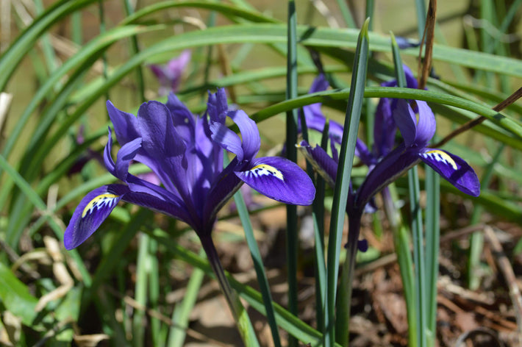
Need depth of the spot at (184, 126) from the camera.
6.7 inches, roughly.
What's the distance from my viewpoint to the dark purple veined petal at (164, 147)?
6.1 inches, roughly.
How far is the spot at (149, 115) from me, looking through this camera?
Estimated at 5.9 inches.
